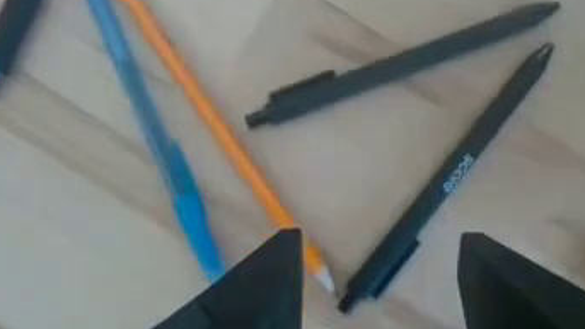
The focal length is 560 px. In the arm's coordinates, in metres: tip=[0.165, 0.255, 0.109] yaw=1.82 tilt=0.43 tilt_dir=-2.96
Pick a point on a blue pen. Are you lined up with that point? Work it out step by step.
Blue pen: pixel (166, 150)
Spot straight below the gripper: (349, 224)
Offset right in the image ~ -0.077 m
Offset up in the image ~ 0.031 m
Image right, in the arm's axes = (cos(yaw), sin(yaw)) = (cos(1.82), sin(1.82)) = (-0.247, 0.969)
Image up, in the arm's axes = (-sin(yaw), cos(yaw)) = (-0.969, -0.247)
Move = offset right * image right + offset up * image up = -0.077 * (-0.247, 0.969) + 0.031 * (-0.969, -0.247) = (-0.011, -0.082) m
Target = tip + move = (0.165, 0.255) + (-0.011, -0.082) = (0.154, 0.173) m
Distance to move = sqrt((-0.011)**2 + (-0.082)**2) = 0.083 m
Lined up (within 0.02 m)? 0.083 >= 0.02, so no
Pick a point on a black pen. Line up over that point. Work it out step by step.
Black pen: pixel (389, 258)
Spot straight below the gripper: (349, 224)
Offset right in the image ~ 0.017 m
Offset up in the image ~ -0.014 m
Image right, in the arm's axes = (cos(yaw), sin(yaw)) = (cos(1.82), sin(1.82)) = (-0.247, 0.969)
Image up, in the arm's axes = (-sin(yaw), cos(yaw)) = (-0.969, -0.247)
Move = offset right * image right + offset up * image up = 0.017 * (-0.247, 0.969) + (-0.014) * (-0.969, -0.247) = (0.009, 0.020) m
Target = tip + move = (0.165, 0.255) + (0.009, 0.020) = (0.174, 0.275) m
Distance to move = sqrt(0.009**2 + 0.020**2) = 0.022 m
Lined up to begin with (within 0.02 m)? 0.022 >= 0.02, so no
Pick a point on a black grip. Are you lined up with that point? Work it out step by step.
Black grip: pixel (21, 5)
Spot straight below the gripper: (349, 224)
Offset right in the image ~ -0.138 m
Offset up in the image ~ 0.091 m
Image right, in the arm's axes = (cos(yaw), sin(yaw)) = (cos(1.82), sin(1.82)) = (-0.247, 0.969)
Image up, in the arm's axes = (-sin(yaw), cos(yaw)) = (-0.969, -0.247)
Move = offset right * image right + offset up * image up = -0.138 * (-0.247, 0.969) + 0.091 * (-0.969, -0.247) = (-0.054, -0.156) m
Target = tip + move = (0.165, 0.255) + (-0.054, -0.156) = (0.111, 0.099) m
Distance to move = sqrt((-0.054)**2 + (-0.156)**2) = 0.165 m
Lined up (within 0.02 m)? 0.165 >= 0.02, so no
